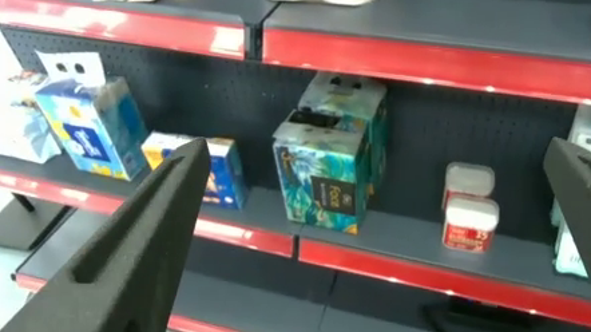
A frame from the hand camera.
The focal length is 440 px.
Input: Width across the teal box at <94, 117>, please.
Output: 15.7 cm.
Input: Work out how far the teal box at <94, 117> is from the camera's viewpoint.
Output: 75.3 cm.
